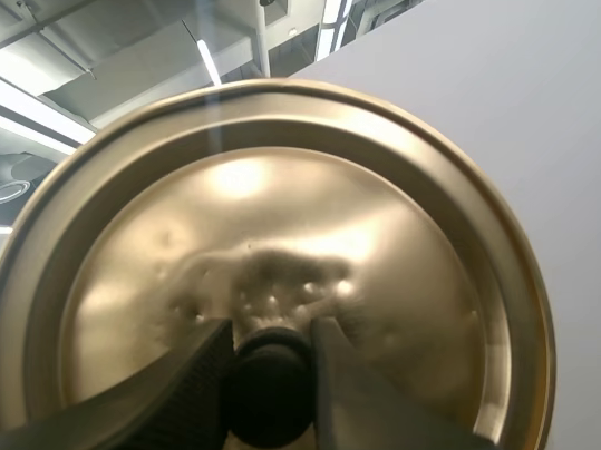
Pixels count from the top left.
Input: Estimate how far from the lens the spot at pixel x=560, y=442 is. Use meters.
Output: Roughly 0.418 m from the viewpoint.
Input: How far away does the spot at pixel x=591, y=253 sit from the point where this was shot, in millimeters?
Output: It's 417 mm away.
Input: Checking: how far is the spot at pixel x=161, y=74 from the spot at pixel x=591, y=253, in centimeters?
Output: About 328.3 cm apart.
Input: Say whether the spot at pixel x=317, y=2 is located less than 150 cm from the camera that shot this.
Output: No.
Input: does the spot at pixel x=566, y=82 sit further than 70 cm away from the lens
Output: No.
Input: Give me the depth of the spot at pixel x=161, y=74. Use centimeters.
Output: The spot at pixel x=161, y=74 sits about 320.8 cm away.
